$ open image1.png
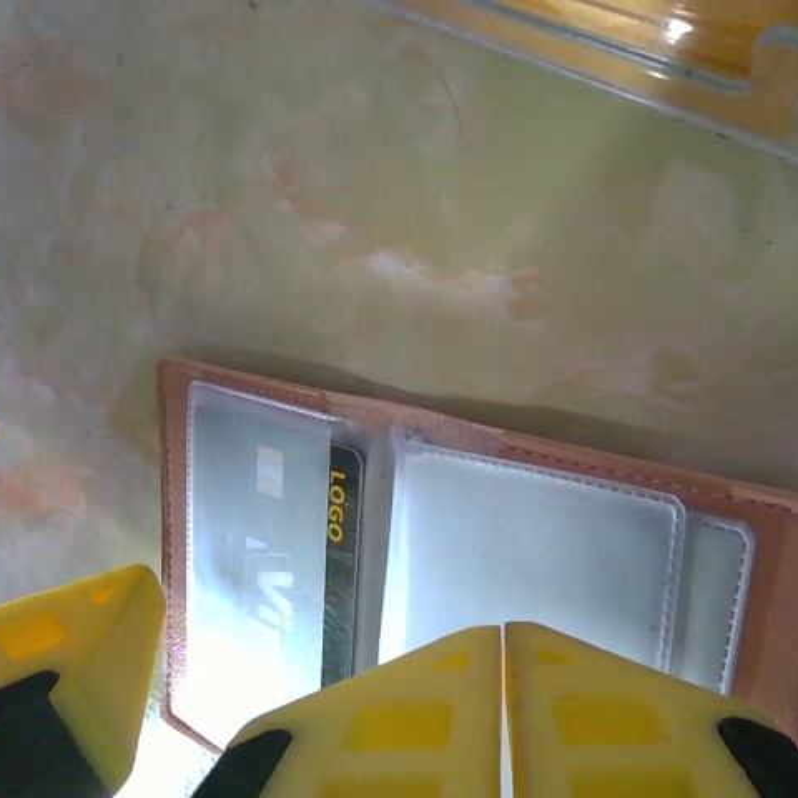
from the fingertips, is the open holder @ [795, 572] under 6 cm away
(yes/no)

Yes

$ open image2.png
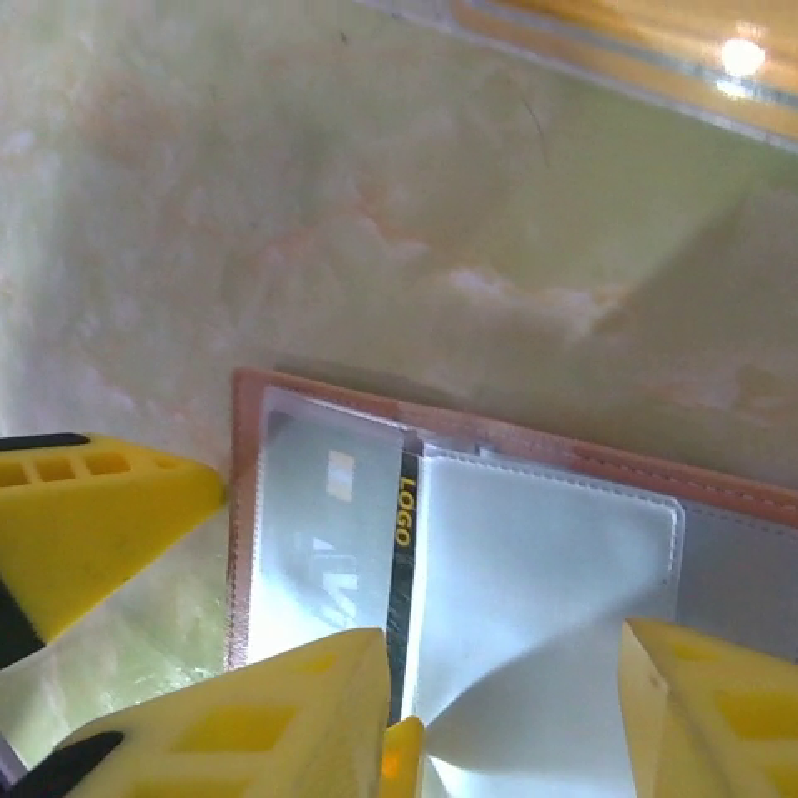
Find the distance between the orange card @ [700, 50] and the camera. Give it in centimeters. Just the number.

9.6

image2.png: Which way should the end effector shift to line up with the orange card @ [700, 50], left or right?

right

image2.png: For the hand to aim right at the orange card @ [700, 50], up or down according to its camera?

up

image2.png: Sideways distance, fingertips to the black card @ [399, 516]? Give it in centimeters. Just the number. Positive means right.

-2.1

